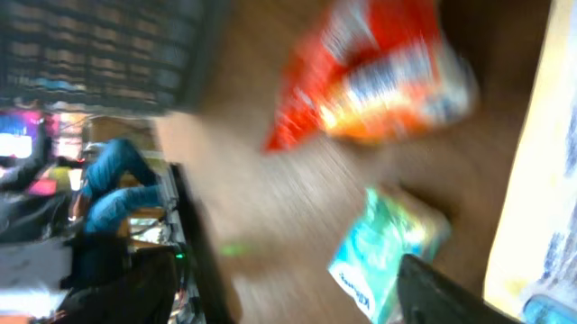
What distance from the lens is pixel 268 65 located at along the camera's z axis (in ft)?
1.108

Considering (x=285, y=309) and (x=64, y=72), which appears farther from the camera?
(x=64, y=72)

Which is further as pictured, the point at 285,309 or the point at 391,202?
the point at 285,309

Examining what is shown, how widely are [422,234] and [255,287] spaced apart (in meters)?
0.219

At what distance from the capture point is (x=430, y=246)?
16.0 cm

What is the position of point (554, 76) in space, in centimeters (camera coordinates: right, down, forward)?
(10.0, -3.2, 10.8)

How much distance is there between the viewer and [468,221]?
0.163 metres

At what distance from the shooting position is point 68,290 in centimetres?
30.0

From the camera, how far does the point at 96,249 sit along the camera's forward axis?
0.326m

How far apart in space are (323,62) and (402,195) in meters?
0.099

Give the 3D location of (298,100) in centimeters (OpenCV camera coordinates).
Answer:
(0.9, -4.3, 20.9)

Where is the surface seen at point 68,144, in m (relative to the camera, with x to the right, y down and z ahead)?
(-1.764, -0.134, 2.357)

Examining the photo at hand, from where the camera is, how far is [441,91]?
146mm

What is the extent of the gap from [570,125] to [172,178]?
51.9cm

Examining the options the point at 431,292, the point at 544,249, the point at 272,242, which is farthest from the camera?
the point at 272,242

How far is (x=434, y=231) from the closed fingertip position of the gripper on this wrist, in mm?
106

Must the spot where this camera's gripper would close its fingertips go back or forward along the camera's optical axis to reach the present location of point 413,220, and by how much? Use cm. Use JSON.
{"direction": "forward", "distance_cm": 6.5}

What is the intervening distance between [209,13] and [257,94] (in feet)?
0.540

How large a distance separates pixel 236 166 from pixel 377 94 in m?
0.247

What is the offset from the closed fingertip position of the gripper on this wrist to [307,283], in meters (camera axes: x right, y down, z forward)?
(0.020, 0.073, 0.162)

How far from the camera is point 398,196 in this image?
0.599 ft

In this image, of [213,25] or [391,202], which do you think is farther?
[213,25]

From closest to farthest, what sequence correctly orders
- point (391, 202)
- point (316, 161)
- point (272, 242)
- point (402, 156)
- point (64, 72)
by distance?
point (391, 202) → point (402, 156) → point (316, 161) → point (272, 242) → point (64, 72)

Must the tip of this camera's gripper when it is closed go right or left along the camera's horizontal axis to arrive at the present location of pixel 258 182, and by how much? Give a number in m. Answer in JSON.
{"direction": "left", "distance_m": 0.031}

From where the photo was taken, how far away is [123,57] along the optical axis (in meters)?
0.400

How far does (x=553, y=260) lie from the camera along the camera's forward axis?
11.0 cm
